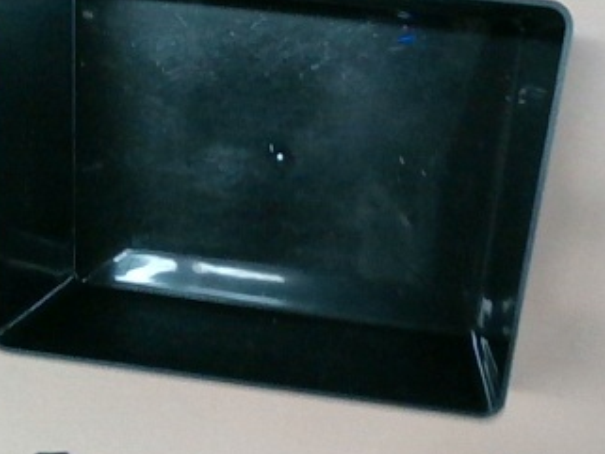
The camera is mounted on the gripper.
Query: So how far away from us is the spot at column 345, row 351 in this picture (inches)? Leave out the unit.
Result: 19.5
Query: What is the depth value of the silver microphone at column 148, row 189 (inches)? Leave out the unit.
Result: can't see any silver microphone
Query: Find the depth of the box at column 517, row 211. [inches] Leave out the unit.
Result: 17.5
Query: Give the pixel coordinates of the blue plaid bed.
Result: not visible
Query: the depth at the spot at column 65, row 74 (inches)? Leave out the unit.
Result: 19.9
